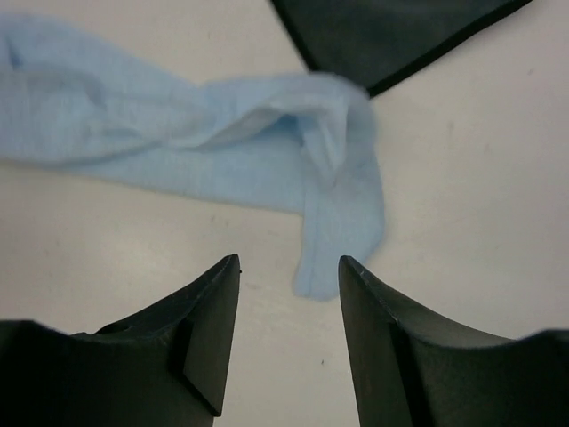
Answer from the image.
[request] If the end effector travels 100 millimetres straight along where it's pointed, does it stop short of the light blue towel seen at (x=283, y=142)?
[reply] yes
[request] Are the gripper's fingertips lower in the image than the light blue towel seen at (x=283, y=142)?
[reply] yes
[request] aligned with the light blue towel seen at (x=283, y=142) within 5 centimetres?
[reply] no
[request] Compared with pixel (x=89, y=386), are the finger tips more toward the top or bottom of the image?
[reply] top
